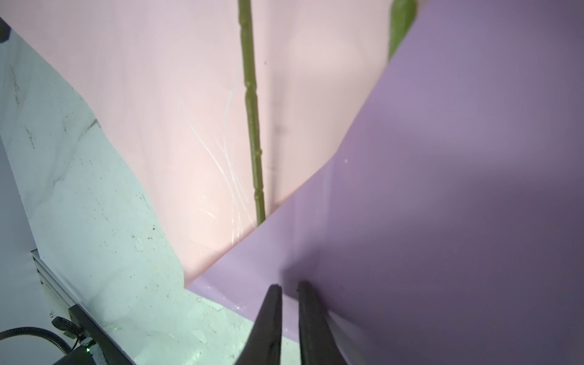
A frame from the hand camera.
The range from the camera to the spot at pixel <98, 65> is 0.138 m.
The spot at pixel <224, 316> sits 0.133 m from the camera.
Measured from the camera, the spot at pixel <335, 250> is 0.080 m away.
